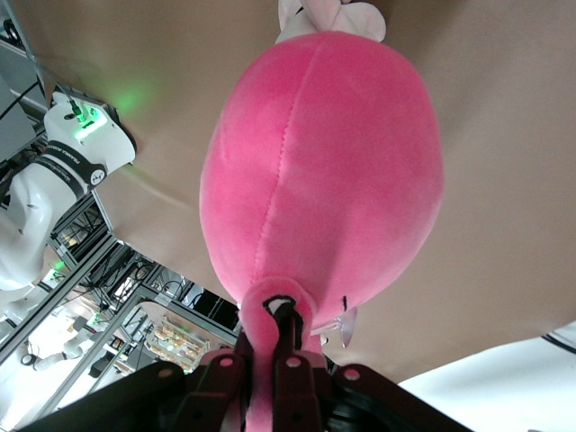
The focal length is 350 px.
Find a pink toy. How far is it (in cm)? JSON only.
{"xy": [320, 191], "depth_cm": 15.8}
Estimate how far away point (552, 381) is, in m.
0.776
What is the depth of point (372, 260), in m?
0.167
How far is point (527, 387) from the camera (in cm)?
84.6
